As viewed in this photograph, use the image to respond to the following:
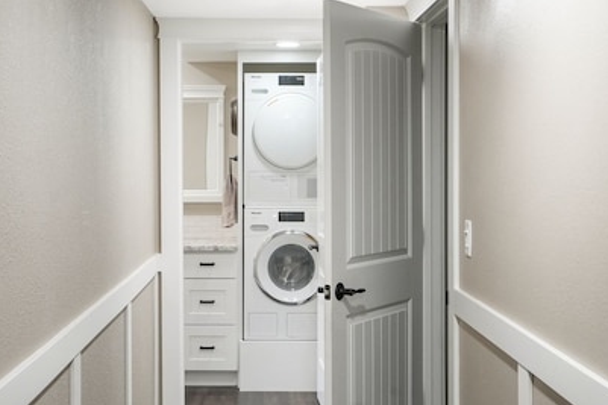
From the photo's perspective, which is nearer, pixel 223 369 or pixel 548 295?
pixel 548 295

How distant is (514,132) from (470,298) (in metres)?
0.69

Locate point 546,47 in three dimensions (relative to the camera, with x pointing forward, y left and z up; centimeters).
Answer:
(166, -62, 40)

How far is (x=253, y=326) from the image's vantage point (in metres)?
4.17

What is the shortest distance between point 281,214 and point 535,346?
2600 millimetres

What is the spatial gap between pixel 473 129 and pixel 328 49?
0.64 metres

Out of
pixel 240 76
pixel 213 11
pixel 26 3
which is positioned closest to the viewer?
pixel 26 3

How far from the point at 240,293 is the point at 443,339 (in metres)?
1.56

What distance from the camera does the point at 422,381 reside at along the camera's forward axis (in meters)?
3.00

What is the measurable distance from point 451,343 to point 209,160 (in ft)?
8.89

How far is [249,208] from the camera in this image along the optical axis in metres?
4.16

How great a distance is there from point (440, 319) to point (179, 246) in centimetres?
137

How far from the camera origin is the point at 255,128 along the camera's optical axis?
4117 mm

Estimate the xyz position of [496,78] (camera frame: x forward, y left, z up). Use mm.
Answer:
(2017, -605, 393)

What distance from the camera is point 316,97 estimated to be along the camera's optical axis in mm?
4146

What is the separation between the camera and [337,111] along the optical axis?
97.9 inches

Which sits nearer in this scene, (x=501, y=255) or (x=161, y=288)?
(x=501, y=255)

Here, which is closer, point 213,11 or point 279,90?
point 213,11

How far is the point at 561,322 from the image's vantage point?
1598 millimetres

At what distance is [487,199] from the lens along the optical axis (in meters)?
2.12

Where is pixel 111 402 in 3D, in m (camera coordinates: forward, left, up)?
(2.30, 0.71, -0.74)

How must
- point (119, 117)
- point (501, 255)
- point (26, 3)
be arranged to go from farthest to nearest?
point (119, 117) > point (501, 255) > point (26, 3)

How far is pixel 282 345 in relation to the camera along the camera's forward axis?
4.18 meters
